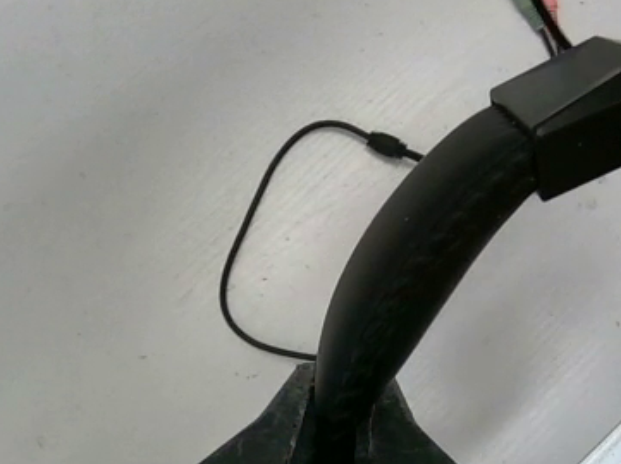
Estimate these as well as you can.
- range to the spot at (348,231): 363 millimeters
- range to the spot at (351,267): 114 millimeters
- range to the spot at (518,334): 355 millimeters
